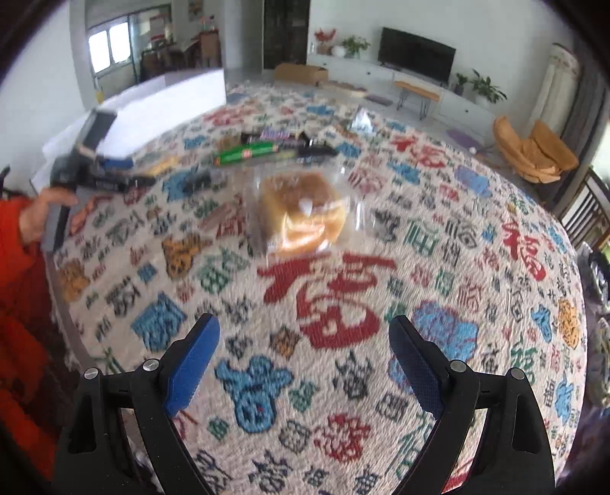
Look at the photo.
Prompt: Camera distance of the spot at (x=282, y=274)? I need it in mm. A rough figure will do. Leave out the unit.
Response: 213

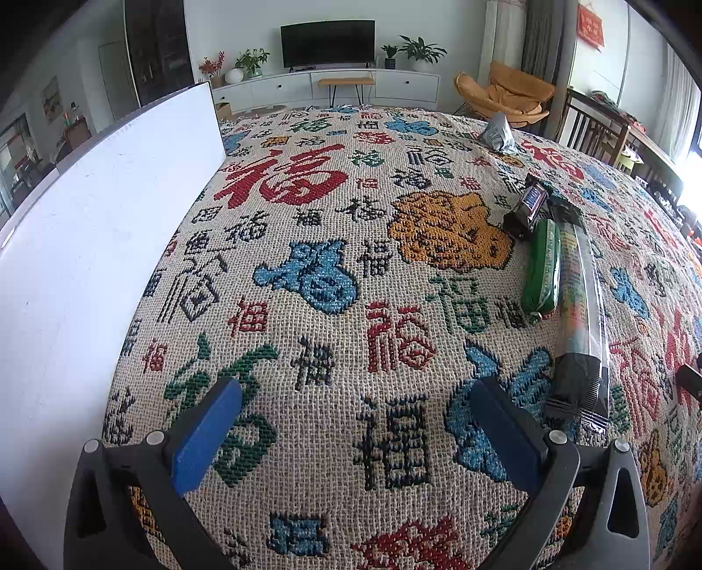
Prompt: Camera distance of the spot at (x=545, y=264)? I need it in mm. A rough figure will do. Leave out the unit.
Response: 126

